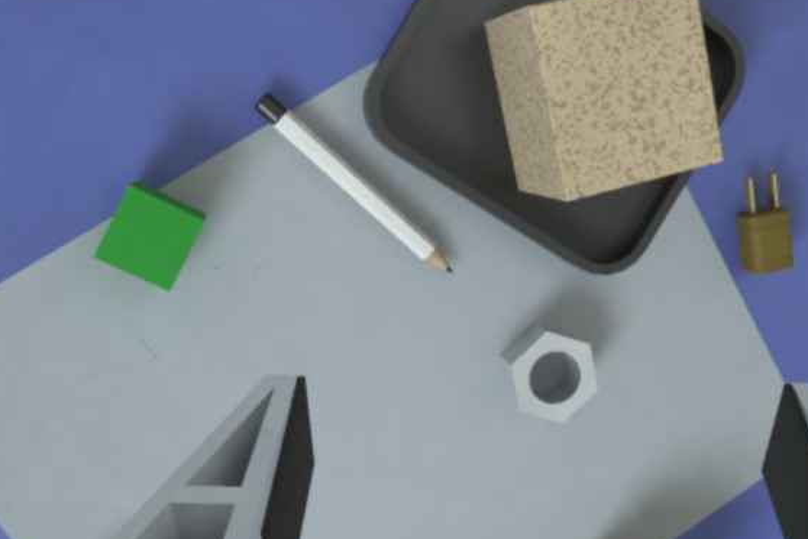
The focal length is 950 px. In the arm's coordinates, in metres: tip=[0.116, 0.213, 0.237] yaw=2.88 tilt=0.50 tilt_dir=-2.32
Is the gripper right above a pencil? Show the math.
Pencil: at (349, 180)
Going straight down, the gripper lands at: (318, 212)
Offset right in the picture ≈ 0.013 m
Offset up in the picture ≈ 0.014 m
Picture right, in the arm's axes = (cos(yaw), sin(yaw)) = (cos(2.88), sin(2.88)) = (-0.966, 0.259)
Picture up, in the arm's axes = (-sin(yaw), cos(yaw)) = (-0.259, -0.966)
Move = offset right · picture right + offset up · picture up = 0.013 · (-0.966, 0.259) + 0.014 · (-0.259, -0.966) = (-0.016, -0.010) m
Goal = tip + move = (0.116, 0.213) + (-0.016, -0.010) = (0.100, 0.203) m
Distance to move = √((-0.016)² + (-0.010)²) = 0.019 m
Lined up (within 0.02 m)? 0.019 < 0.02, so yes
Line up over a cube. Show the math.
Cube: at (151, 235)
Going straight down, the gripper lands at: (318, 212)
Offset right in the picture ≈ -0.067 m
Offset up in the picture ≈ -0.006 m
Picture right, in the arm's axes = (cos(yaw), sin(yaw)) = (cos(2.88), sin(2.88)) = (-0.966, 0.259)
Picture up, in the arm's axes = (-sin(yaw), cos(yaw)) = (-0.259, -0.966)
Move = offset right · picture right + offset up · picture up = -0.067 · (-0.966, 0.259) + (-0.006) · (-0.259, -0.966) = (0.066, -0.012) m
Goal = tip + move = (0.116, 0.213) + (0.066, -0.012) = (0.182, 0.201) m
Distance to move = √(0.066² + (-0.012)²) = 0.067 m
Lined up before moving (within 0.02 m)? 0.067 ≥ 0.02, so no
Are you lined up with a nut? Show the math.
Nut: at (569, 384)
Going straight down, the gripper lands at: (318, 212)
Offset right in the picture ≈ 0.116 m
Offset up in the picture ≈ -0.081 m
Picture right, in the arm's axes = (cos(yaw), sin(yaw)) = (cos(2.88), sin(2.88)) = (-0.966, 0.259)
Picture up, in the arm's axes = (-sin(yaw), cos(yaw)) = (-0.259, -0.966)
Move = offset right · picture right + offset up · picture up = 0.116 · (-0.966, 0.259) + (-0.081) · (-0.259, -0.966) = (-0.091, 0.108) m
Goal = tip + move = (0.116, 0.213) + (-0.091, 0.108) = (0.025, 0.321) m
Distance to move = √((-0.091)² + 0.108²) = 0.141 m
Lined up (within 0.02 m)? 0.141 ≥ 0.02, so no
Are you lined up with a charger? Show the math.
Charger: at (763, 232)
Going straight down, the gripper lands at: (318, 212)
Offset right in the picture ≈ 0.209 m
Offset up in the picture ≈ -0.009 m
Picture right, in the arm's axes = (cos(yaw), sin(yaw)) = (cos(2.88), sin(2.88)) = (-0.966, 0.259)
Picture up, in the arm's axes = (-sin(yaw), cos(yaw)) = (-0.259, -0.966)
Move = offset right · picture right + offset up · picture up = 0.209 · (-0.966, 0.259) + (-0.009) · (-0.259, -0.966) = (-0.200, 0.063) m
Goal = tip + move = (0.116, 0.213) + (-0.200, 0.063) = (-0.084, 0.276) m
Distance to move = √((-0.200)² + 0.063²) = 0.210 m
Lined up (within 0.02 m)? 0.210 ≥ 0.02, so no
